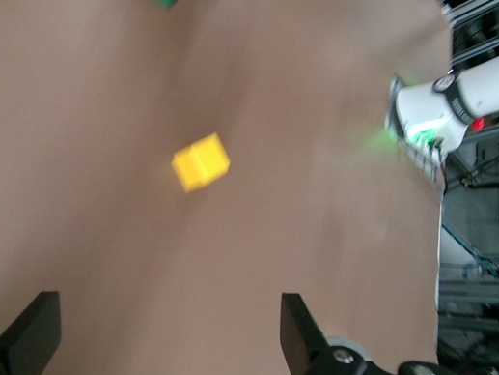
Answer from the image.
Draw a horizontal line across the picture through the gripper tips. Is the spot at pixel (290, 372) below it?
yes
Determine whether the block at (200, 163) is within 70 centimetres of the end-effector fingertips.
yes
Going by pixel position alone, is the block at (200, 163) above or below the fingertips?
above
